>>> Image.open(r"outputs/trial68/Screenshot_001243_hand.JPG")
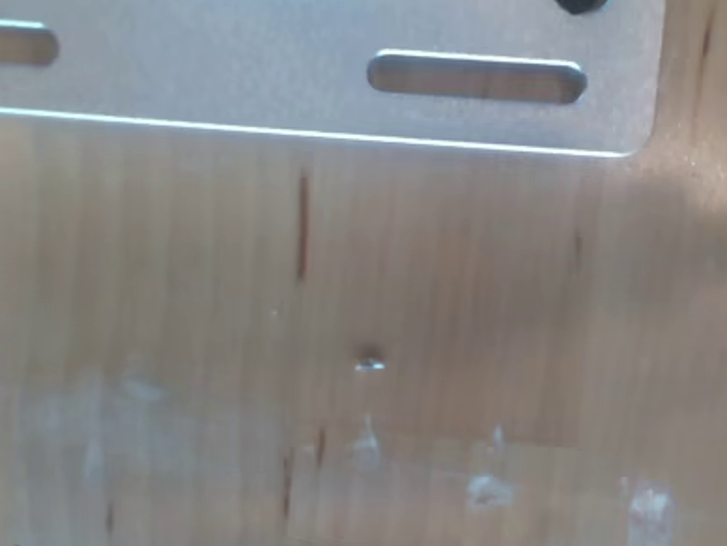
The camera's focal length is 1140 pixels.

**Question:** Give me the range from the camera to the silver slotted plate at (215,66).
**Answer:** ~16.8 cm

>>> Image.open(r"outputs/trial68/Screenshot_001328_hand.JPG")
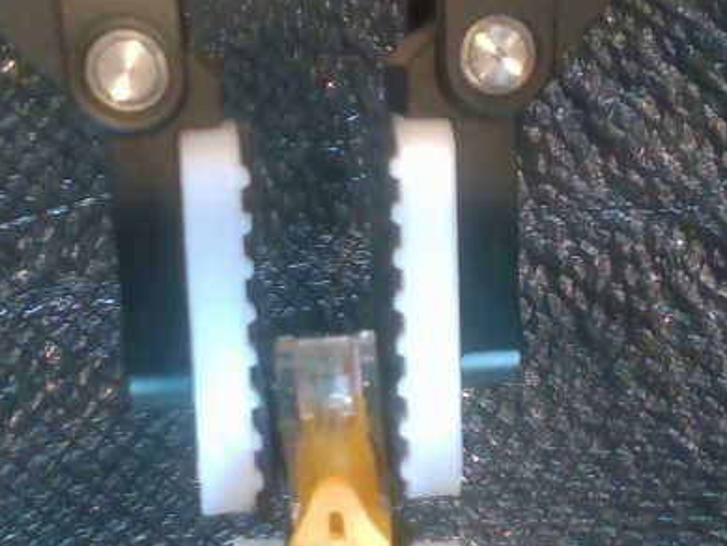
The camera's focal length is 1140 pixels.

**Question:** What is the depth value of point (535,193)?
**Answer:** ~44.9 cm

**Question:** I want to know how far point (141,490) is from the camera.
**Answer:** ~42.1 cm

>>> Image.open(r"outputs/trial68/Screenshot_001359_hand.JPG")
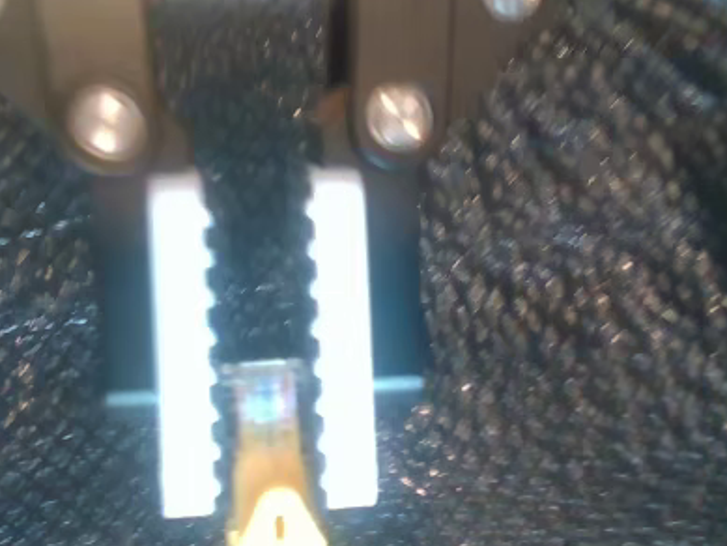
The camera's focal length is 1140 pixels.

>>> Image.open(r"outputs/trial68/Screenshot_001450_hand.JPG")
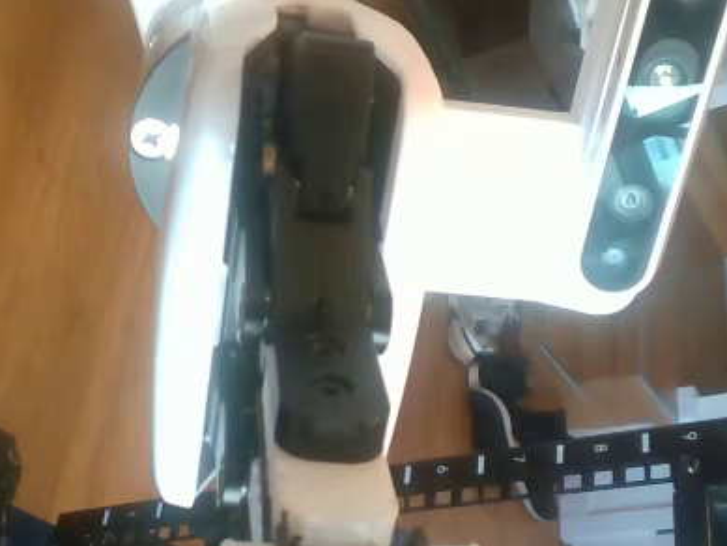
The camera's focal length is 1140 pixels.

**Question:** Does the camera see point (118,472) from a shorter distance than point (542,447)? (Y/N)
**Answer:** N

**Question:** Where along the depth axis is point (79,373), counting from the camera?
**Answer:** ~200.0 cm

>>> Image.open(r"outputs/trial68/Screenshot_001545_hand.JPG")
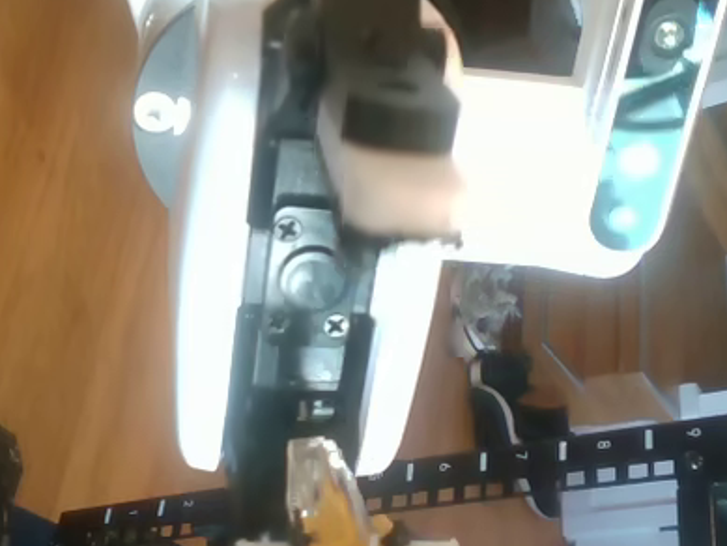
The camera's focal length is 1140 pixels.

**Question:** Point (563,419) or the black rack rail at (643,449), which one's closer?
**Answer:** The black rack rail at (643,449)

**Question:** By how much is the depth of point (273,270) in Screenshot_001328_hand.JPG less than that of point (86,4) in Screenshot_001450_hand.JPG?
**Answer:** 177.6 cm

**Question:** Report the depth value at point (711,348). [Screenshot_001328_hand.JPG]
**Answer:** ~44.0 cm

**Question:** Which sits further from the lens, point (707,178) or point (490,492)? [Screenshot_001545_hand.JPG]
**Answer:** Point (707,178)

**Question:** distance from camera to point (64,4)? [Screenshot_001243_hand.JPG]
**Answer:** ~16.8 cm

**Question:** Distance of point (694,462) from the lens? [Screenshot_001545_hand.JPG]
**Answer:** ~53.7 cm

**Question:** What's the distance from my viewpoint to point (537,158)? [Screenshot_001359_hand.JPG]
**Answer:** ~47.7 cm

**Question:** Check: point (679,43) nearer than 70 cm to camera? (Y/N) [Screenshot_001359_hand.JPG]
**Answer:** Y

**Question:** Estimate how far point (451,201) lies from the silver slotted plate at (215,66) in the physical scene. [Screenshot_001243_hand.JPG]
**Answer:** ~4.0 cm

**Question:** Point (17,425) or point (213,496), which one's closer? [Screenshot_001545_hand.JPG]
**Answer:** Point (213,496)

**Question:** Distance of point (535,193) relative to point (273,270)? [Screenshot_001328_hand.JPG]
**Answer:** ~10.7 cm

